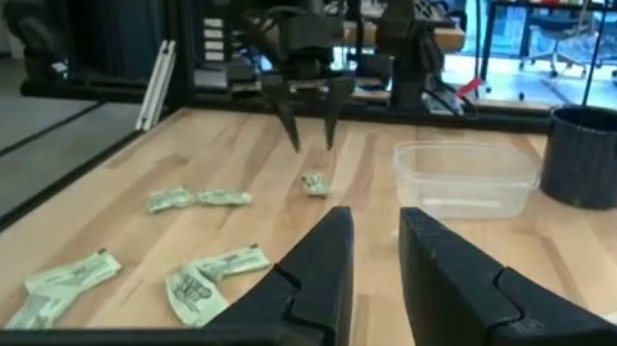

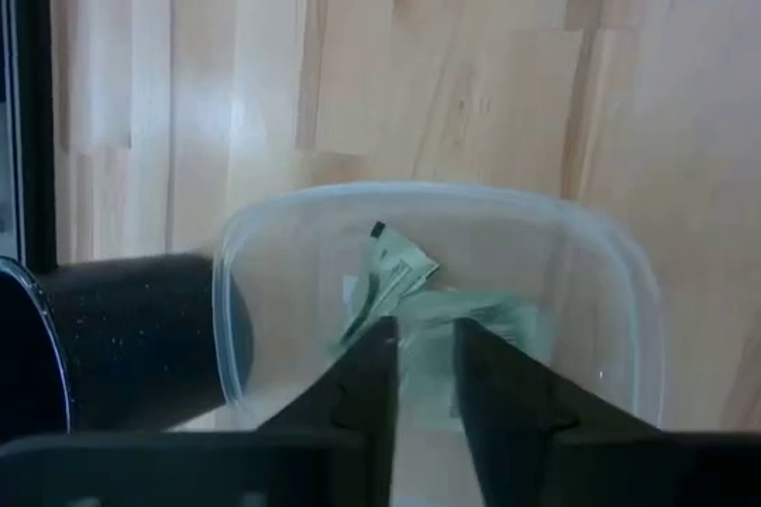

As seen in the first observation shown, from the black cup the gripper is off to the left.
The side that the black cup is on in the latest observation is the left.
